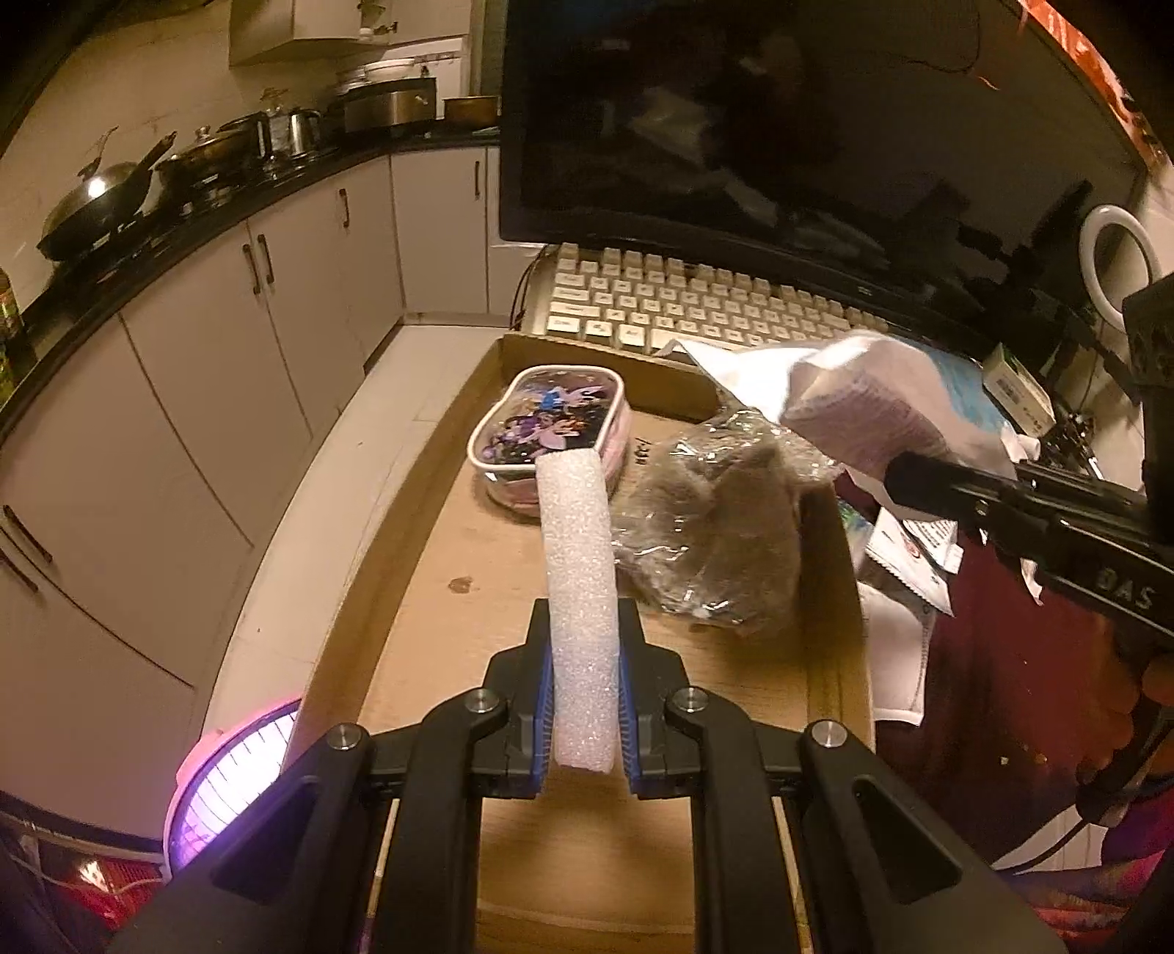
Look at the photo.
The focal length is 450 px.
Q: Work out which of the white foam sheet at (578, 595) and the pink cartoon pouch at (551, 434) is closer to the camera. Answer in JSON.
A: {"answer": "white foam sheet"}
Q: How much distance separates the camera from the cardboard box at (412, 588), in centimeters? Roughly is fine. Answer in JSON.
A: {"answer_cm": 19}
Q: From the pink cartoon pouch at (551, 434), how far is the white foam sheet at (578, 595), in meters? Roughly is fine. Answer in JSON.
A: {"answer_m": 0.14}
